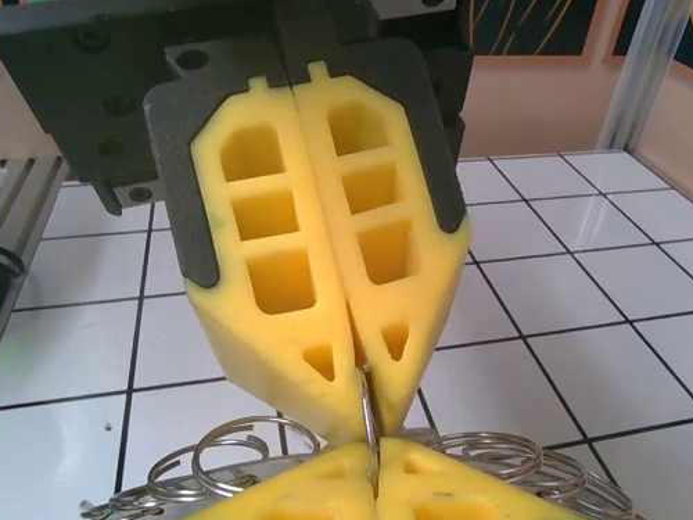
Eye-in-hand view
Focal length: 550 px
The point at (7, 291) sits 45.9 centimetres from the camera.
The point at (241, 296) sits 9.1 centimetres from the camera.
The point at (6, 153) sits 63.5 centimetres from the camera.
